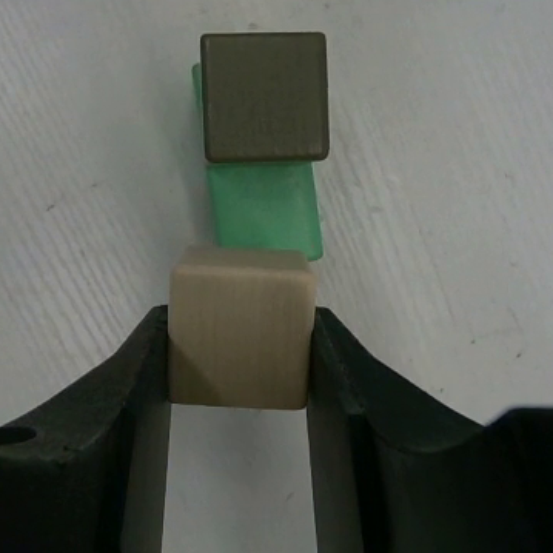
Is the separation between the small tan wooden cube at (242, 304) and the tool tip below 67 millimeters? Return a boolean.
true

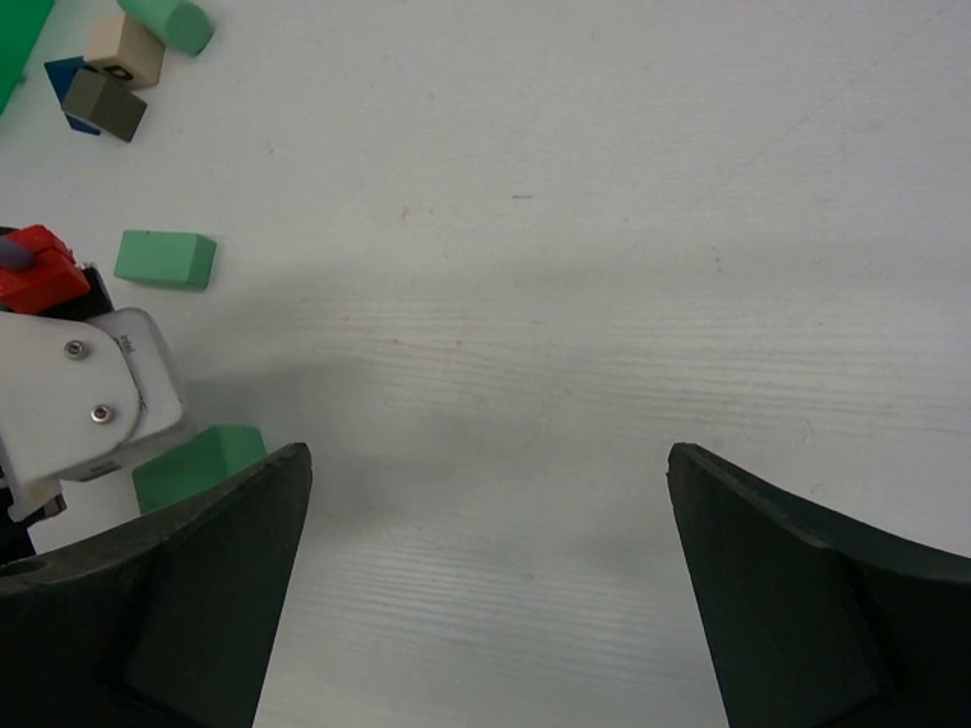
Is the separation between the dark blue block at (62, 69) and the tool tip below 900 millimeters? Return a boolean.
true

